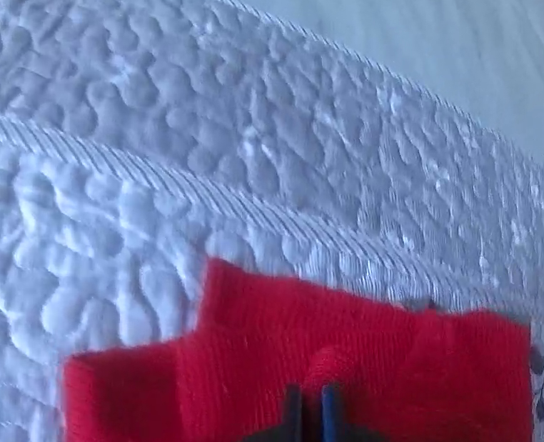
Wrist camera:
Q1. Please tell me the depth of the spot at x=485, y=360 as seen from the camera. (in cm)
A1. 20.9 centimetres

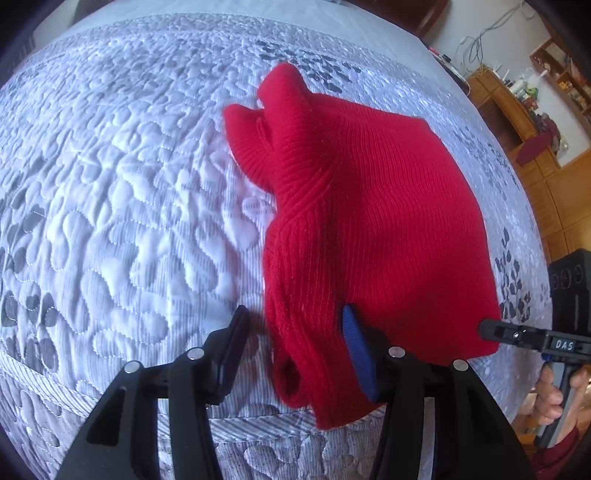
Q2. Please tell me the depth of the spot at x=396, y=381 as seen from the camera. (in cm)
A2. 6.1 centimetres

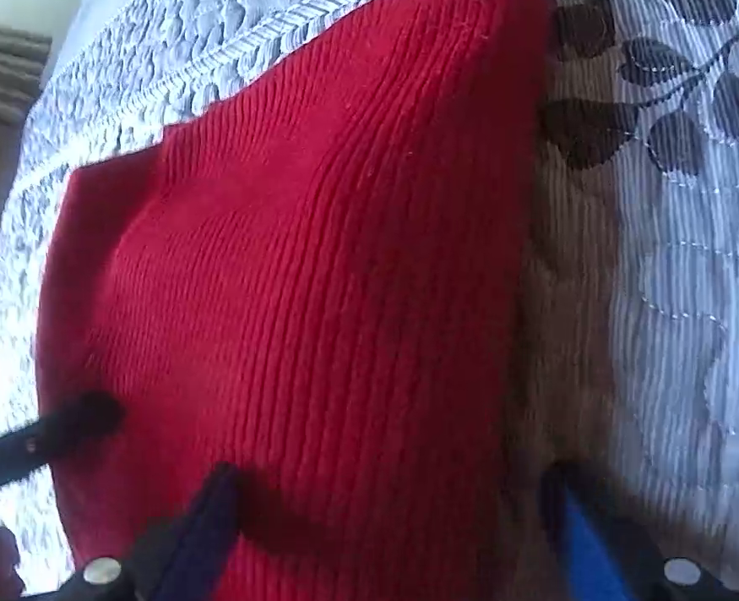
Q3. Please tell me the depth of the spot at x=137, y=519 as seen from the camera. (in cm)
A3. 16.3 centimetres

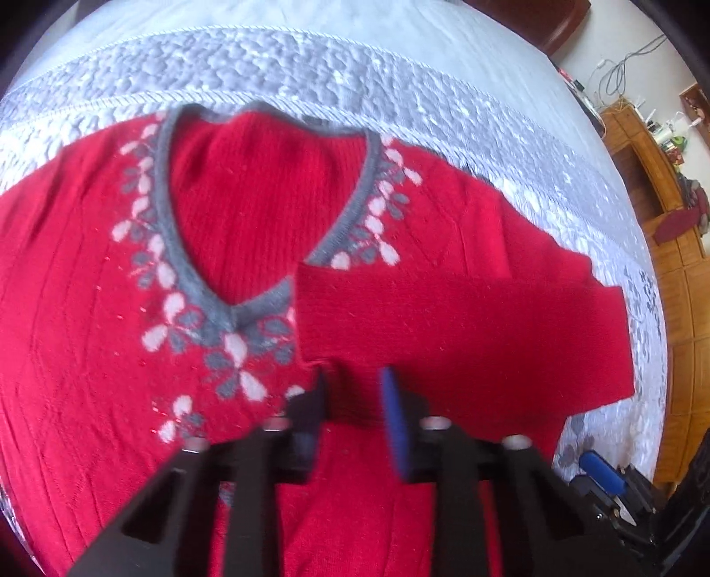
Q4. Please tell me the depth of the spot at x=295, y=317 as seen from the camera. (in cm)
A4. 11.7 centimetres

